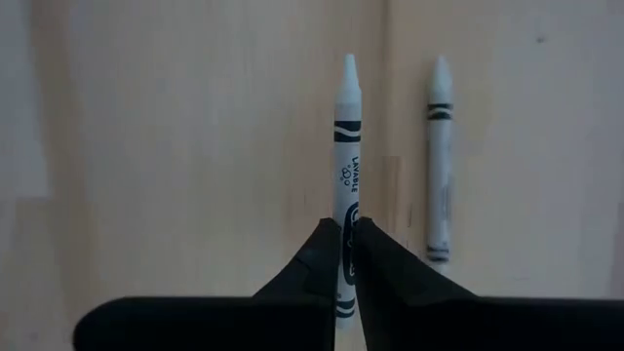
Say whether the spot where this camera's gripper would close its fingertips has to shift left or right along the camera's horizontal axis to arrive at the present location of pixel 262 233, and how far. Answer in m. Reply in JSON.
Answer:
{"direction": "left", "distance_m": 0.032}

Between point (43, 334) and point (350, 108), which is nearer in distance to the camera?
point (350, 108)

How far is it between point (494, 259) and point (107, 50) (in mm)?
180

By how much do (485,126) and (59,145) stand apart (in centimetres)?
16.9

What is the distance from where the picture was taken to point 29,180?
121 millimetres

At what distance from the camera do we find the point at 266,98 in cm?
12.3

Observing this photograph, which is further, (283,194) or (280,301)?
(283,194)

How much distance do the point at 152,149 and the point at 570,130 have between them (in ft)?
0.569

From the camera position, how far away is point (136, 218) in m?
0.126

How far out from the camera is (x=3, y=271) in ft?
0.411

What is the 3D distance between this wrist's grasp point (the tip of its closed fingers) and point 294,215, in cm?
2.9

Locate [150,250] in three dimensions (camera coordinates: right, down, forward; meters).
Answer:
(-0.067, 0.030, 0.128)

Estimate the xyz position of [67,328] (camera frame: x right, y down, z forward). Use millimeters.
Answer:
(-103, 63, 131)

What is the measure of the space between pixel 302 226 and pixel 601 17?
14.8cm

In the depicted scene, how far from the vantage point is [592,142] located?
136mm

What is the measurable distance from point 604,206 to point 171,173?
0.188 meters

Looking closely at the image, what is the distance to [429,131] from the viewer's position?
0.425 ft

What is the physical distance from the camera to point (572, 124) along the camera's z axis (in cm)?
13.4

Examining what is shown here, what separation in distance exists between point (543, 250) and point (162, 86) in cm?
17.6

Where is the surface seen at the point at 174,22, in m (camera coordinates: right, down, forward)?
(-0.052, -0.057, 0.116)

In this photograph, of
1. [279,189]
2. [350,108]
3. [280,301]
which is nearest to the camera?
[280,301]

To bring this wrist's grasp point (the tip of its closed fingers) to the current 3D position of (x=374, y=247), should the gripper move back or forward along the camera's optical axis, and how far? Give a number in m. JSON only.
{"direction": "back", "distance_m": 0.028}

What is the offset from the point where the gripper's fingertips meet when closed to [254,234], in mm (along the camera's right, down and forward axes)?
(-35, 5, 22)

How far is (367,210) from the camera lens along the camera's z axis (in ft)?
0.436

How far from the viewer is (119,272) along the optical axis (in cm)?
12.9

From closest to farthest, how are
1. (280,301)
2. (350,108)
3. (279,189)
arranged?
(280,301) → (350,108) → (279,189)
